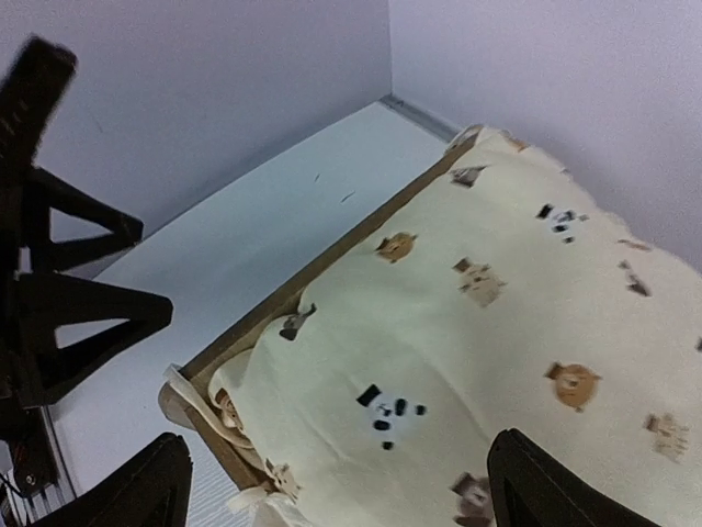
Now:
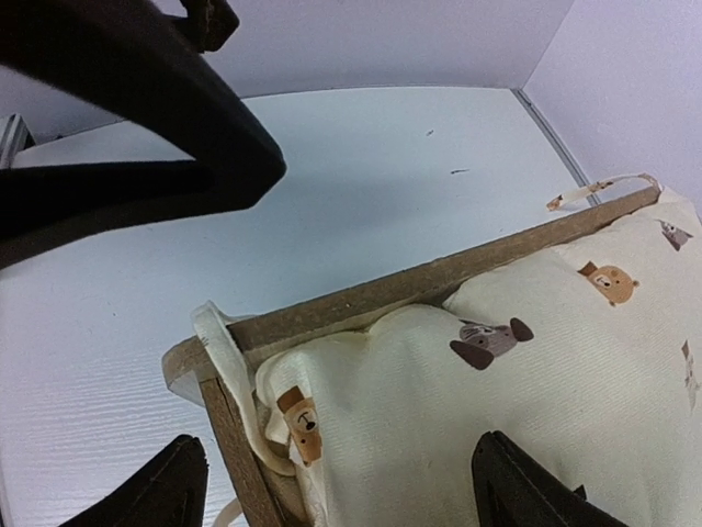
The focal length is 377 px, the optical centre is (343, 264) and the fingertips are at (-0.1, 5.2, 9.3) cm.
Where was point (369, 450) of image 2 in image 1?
[250, 403]
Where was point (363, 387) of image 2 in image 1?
[245, 373]
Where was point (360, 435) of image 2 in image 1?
[246, 397]
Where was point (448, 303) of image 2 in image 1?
[298, 309]
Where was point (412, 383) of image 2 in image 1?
[265, 361]
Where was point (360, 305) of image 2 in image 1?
[240, 332]
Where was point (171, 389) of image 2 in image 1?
[169, 419]
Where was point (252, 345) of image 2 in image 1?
[193, 375]
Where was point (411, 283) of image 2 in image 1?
[266, 308]
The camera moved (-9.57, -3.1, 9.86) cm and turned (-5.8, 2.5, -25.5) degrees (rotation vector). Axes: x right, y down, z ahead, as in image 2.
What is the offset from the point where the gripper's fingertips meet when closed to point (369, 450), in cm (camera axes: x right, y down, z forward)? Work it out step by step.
In image 1: (250, 403)
Lens distortion: too large to triangulate
Estimated depth ≈ 10.8 cm
Right of the camera ≈ 0.8 cm
Down from the camera ≈ 5.8 cm
Offset = (right, down, depth) − fingertips = (0.8, 5.8, 10.8) − (-0.1, 5.2, 9.3) = (0.9, 0.6, 1.5) cm
Would the fingertips close on that exact spot? maybe
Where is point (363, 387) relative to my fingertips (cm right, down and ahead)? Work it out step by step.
In image 1: (245, 373)
Lens distortion: too large to triangulate
Estimated depth ≈ 12.5 cm
Right of the camera = (x − centre x) × depth / focal length = (363 − 343) × 12.5 / 377 = 0.7 cm
Down from the camera = (y − centre y) × depth / focal length = (387 − 264) × 12.5 / 377 = 4.1 cm
Offset = (right, down, depth) − fingertips = (0.7, 4.1, 12.5) − (-0.1, 5.2, 9.3) = (0.8, -1.1, 3.2) cm
Would the fingertips close on that exact spot? no
